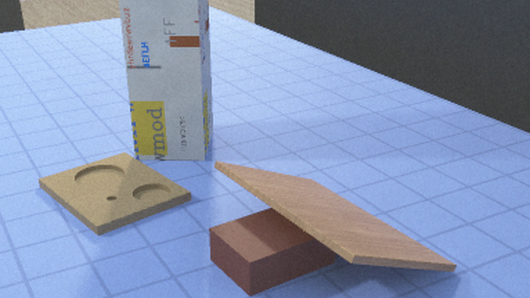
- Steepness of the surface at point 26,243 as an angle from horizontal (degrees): 0
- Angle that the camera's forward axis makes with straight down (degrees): 66
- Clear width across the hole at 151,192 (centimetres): 3
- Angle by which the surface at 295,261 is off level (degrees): 90
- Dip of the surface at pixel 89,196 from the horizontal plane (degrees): 0
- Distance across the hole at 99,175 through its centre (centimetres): 4
